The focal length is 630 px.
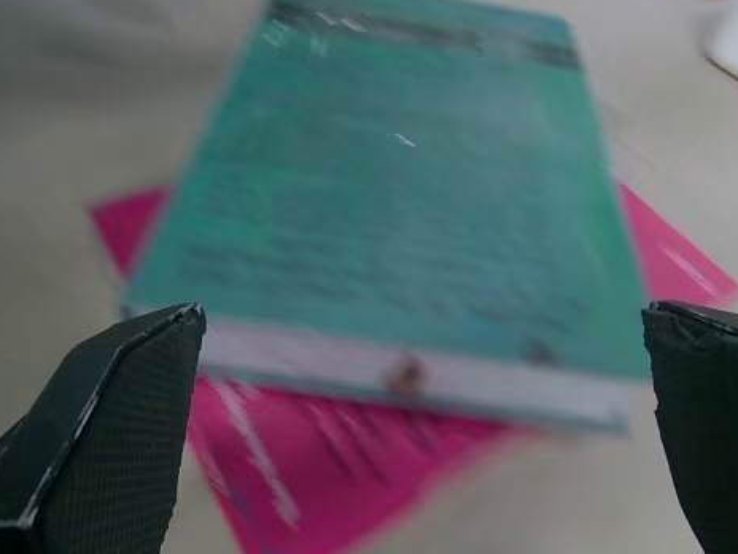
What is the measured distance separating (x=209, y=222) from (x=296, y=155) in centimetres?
4.5

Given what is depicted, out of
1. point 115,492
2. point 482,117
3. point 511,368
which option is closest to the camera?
point 115,492

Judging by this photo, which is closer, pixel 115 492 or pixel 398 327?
pixel 115 492

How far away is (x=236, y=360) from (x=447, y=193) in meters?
0.092

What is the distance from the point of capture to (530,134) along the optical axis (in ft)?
0.822

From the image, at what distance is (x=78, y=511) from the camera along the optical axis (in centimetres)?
6.1

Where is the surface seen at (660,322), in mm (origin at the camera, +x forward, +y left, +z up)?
(97, -45, -7)

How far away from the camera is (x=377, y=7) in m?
0.301

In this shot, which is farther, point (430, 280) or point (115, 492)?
point (430, 280)

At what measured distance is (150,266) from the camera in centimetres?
17.6

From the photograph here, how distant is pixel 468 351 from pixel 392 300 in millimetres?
26

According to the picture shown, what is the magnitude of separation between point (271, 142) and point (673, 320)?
161 mm

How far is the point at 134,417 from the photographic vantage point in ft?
0.242

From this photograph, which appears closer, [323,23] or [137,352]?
[137,352]

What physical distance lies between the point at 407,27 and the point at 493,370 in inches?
7.25

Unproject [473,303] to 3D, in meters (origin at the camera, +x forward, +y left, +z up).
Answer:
(0.187, -0.031, -0.008)

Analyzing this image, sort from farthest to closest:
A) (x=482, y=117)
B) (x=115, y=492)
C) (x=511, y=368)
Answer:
(x=482, y=117) > (x=511, y=368) > (x=115, y=492)

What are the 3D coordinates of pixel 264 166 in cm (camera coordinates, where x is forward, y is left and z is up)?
(21.4, 3.6, 3.8)

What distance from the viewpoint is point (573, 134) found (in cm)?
25.5

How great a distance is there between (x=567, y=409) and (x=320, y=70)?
0.163 metres

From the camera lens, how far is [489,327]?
182mm

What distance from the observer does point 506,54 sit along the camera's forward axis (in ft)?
0.951

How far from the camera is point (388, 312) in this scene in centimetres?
18.0
